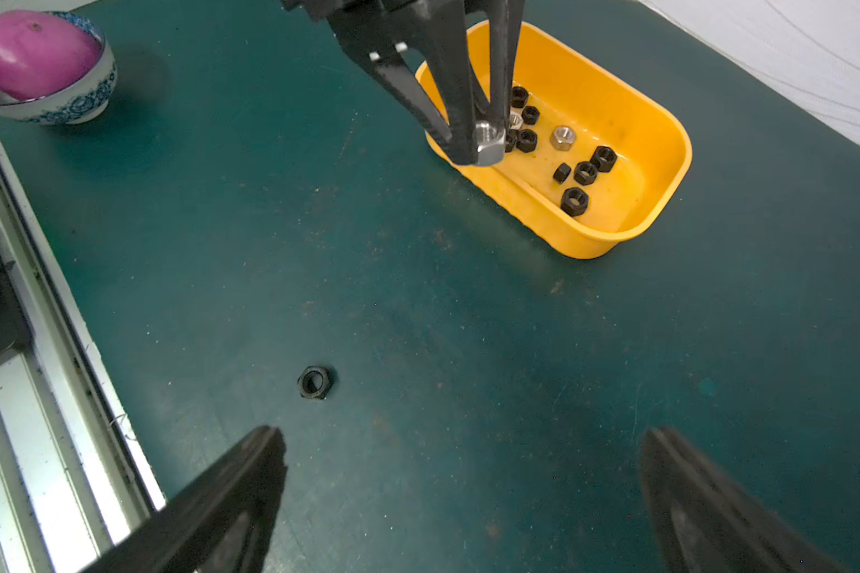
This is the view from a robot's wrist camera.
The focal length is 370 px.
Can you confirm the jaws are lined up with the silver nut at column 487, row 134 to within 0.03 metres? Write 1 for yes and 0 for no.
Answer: 0
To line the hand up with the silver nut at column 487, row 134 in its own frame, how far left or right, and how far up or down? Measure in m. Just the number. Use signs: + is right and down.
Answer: [0.015, -0.045]
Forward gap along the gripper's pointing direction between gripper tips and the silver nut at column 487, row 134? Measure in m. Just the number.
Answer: 0.139
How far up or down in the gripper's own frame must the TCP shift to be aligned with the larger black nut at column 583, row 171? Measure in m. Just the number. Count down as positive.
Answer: 0.030
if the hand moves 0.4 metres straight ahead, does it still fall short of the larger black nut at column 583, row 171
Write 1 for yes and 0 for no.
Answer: 0
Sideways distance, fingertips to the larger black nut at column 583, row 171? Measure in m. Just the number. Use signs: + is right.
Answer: 0.132
